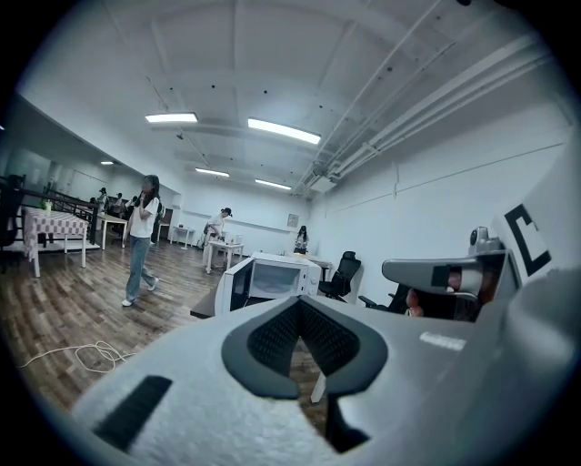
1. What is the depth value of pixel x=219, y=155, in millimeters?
Around 3906 millimeters.
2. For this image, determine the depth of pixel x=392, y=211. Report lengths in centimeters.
Around 184.5 centimeters.
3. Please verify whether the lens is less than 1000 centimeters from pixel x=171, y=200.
Yes.
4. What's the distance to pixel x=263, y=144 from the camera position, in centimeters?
Around 302.3 centimeters.
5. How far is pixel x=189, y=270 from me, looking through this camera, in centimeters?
Around 274.3 centimeters.
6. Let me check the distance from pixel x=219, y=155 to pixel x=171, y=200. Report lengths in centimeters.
Around 300.1 centimeters.
